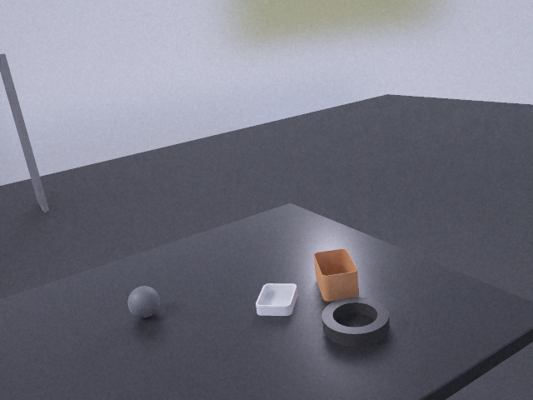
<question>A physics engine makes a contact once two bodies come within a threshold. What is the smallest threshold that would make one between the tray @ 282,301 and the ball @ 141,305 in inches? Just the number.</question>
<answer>7.5</answer>
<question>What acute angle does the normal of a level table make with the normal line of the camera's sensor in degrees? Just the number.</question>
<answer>71</answer>
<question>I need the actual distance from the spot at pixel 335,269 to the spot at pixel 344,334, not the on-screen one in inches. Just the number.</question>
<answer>9.8</answer>
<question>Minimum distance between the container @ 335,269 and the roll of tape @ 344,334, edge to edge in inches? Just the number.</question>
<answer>1.4</answer>
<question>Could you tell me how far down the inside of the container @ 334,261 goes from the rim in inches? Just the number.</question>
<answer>2.1</answer>
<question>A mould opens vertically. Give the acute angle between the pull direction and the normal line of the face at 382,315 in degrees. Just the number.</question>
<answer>0</answer>
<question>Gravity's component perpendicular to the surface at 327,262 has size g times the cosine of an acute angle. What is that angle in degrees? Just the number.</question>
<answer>90</answer>
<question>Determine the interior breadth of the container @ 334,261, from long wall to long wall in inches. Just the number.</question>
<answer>2.6</answer>
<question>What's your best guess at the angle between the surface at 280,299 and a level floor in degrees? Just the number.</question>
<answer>0</answer>
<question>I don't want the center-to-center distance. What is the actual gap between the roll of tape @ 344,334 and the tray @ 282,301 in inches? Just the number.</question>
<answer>2.7</answer>
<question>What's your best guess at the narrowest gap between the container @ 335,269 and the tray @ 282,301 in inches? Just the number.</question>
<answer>1.8</answer>
